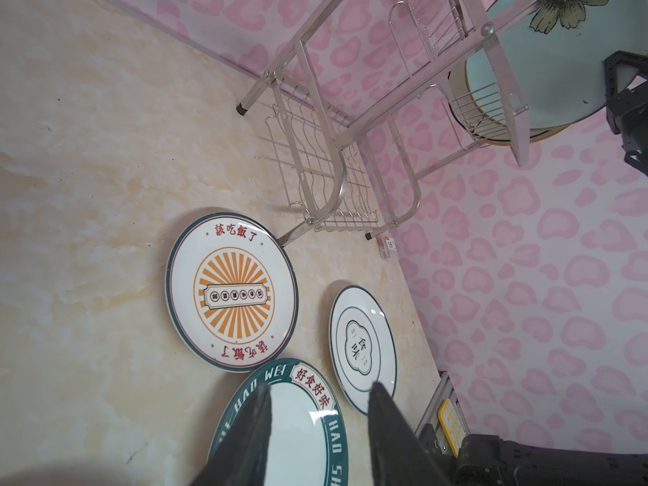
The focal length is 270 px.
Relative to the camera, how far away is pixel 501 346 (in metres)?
0.70

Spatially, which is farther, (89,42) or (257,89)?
(257,89)

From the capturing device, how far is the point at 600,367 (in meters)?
0.60

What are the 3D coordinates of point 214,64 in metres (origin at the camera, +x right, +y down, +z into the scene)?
(-0.182, -0.277, 0.447)

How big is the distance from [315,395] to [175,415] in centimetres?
17.5

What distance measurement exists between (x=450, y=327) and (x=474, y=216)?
0.29 metres

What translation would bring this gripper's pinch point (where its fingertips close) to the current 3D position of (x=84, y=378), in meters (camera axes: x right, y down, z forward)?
(-0.185, 0.048, 0.115)

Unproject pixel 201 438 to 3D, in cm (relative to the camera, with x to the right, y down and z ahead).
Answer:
(-11.6, 17.3, 25.5)

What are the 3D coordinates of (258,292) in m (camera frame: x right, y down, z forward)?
(-0.087, 0.061, 0.357)

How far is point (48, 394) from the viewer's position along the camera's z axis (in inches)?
7.54

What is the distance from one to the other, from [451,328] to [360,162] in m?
0.51

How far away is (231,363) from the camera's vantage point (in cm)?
28.7

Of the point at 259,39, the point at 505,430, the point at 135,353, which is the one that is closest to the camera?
the point at 135,353

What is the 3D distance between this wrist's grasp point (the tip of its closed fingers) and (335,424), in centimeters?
32.4

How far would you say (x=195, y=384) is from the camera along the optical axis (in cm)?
26.8

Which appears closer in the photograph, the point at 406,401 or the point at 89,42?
the point at 89,42

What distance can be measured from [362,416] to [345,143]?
389mm

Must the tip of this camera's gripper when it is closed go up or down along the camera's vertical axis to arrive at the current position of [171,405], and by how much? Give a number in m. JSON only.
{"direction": "down", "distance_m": 0.088}

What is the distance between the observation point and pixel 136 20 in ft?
1.17

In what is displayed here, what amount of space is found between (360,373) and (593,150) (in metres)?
0.65

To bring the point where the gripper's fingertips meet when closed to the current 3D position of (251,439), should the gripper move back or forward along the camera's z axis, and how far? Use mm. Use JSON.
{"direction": "back", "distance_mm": 25}

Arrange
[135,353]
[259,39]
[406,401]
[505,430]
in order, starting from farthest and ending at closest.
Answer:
1. [505,430]
2. [406,401]
3. [259,39]
4. [135,353]

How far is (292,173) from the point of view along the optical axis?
0.52m

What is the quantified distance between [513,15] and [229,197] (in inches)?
13.70

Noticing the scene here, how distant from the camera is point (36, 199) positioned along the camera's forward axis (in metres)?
0.22

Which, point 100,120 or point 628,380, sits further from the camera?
point 628,380

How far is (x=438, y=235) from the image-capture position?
0.77m
